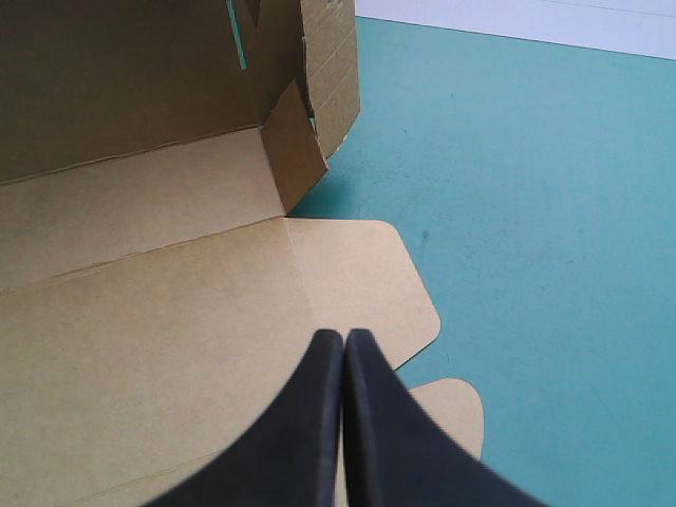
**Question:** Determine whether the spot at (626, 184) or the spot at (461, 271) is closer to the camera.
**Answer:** the spot at (461, 271)

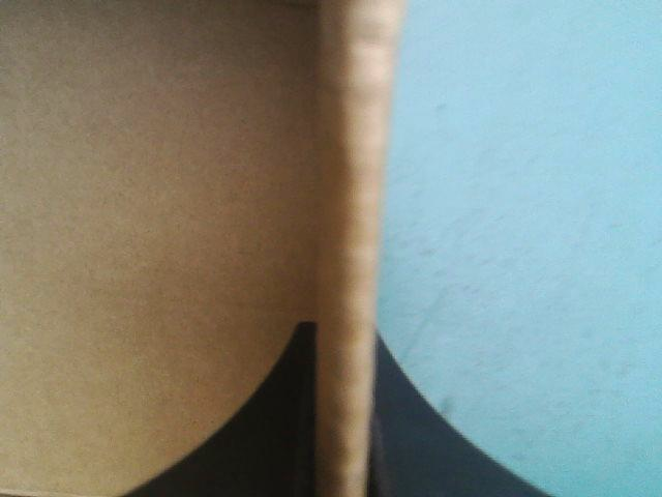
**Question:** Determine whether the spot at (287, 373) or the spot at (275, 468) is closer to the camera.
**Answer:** the spot at (275, 468)

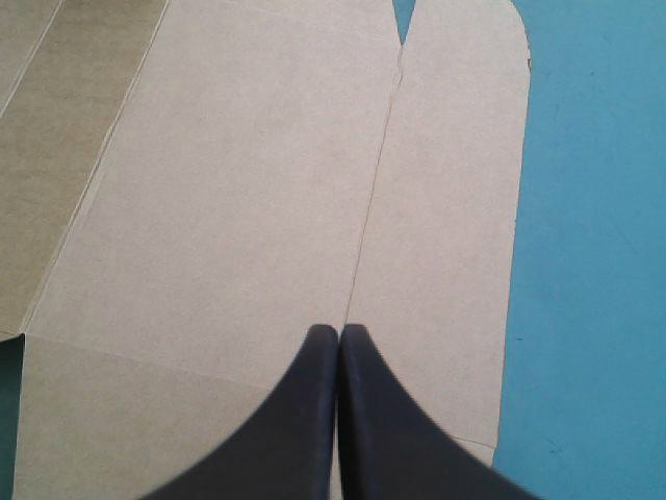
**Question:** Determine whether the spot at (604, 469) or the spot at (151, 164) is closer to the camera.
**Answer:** the spot at (604, 469)

